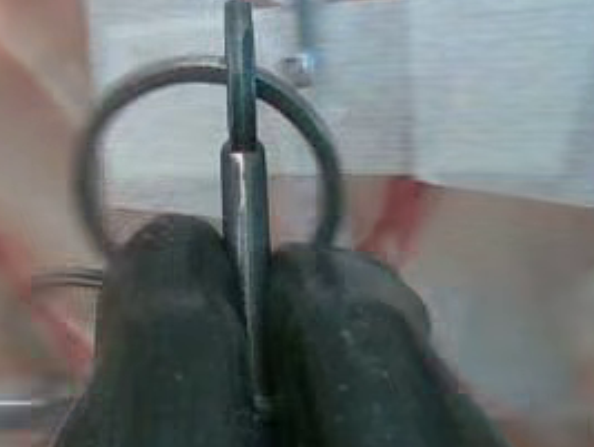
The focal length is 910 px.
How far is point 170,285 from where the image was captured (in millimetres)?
82

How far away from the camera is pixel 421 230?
18.3 cm

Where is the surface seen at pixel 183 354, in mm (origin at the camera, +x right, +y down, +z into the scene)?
(-9, 10, 71)

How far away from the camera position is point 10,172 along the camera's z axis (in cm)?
20.9

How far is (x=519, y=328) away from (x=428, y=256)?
0.074ft

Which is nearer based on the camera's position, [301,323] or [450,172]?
[301,323]

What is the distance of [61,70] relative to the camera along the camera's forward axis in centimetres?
19.3

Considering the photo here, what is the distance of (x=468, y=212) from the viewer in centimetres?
17.9

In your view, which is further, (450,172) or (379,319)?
(450,172)

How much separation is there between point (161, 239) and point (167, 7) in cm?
9.6

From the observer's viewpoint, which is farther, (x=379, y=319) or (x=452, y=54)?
(x=452, y=54)

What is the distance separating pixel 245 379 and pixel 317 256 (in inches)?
0.80

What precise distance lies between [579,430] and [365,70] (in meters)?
0.09

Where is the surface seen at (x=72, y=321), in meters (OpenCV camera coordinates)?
(-0.056, 0.025, 0.222)

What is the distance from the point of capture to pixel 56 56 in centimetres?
19.2

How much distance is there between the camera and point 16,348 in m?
0.23

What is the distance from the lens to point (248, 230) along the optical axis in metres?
0.10

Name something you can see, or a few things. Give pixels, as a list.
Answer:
- metal key ring (208, 152)
